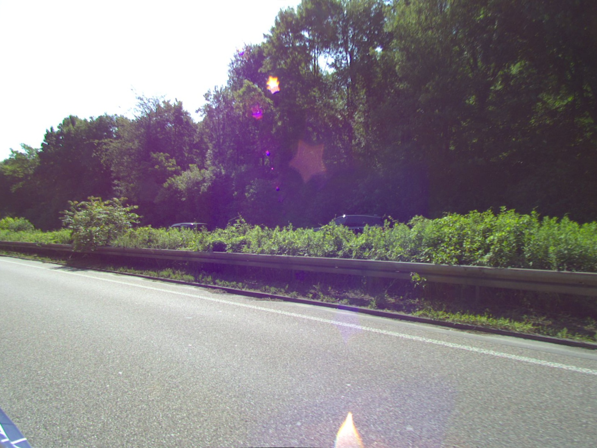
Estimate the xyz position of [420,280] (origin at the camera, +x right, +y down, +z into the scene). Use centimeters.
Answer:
(204, 93, 634)

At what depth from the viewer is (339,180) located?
2790cm

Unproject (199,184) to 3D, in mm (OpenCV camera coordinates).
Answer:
(-10052, -3905, 37546)

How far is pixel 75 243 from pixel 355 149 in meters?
19.5

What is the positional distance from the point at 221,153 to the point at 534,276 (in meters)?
43.6

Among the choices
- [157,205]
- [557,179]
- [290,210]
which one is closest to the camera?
[557,179]

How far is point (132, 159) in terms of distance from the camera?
49.1m

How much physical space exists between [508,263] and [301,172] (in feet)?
82.0

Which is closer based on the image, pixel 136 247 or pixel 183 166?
pixel 136 247

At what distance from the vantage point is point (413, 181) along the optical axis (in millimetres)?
24821

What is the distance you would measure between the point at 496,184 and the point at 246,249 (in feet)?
56.7

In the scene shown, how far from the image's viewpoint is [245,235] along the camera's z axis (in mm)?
11829

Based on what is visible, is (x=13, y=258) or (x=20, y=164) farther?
(x=20, y=164)

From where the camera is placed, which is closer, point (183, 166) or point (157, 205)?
point (157, 205)

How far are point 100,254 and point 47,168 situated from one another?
66.7 m

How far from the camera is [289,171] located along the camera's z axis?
32.2m

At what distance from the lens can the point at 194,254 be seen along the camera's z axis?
1054 cm

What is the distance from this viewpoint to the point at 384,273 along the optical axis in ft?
22.7

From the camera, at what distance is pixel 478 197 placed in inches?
860

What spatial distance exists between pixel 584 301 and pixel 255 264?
628 cm

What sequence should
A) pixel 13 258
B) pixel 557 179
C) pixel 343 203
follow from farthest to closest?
1. pixel 343 203
2. pixel 13 258
3. pixel 557 179

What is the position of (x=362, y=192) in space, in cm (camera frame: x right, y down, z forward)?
(444, -209, 2596)

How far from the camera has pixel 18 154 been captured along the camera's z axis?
76433mm
